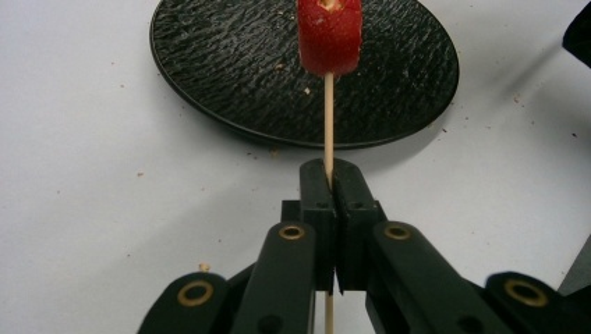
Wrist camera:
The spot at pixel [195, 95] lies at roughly 163 mm from the camera.
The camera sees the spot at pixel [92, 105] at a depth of 179 mm.
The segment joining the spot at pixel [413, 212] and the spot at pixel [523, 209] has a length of 68 mm.
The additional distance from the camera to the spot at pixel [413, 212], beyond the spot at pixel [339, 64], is 73 mm.
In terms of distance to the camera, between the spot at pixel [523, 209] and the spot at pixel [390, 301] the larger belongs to the spot at pixel [523, 209].
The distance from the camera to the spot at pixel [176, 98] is 190 mm.
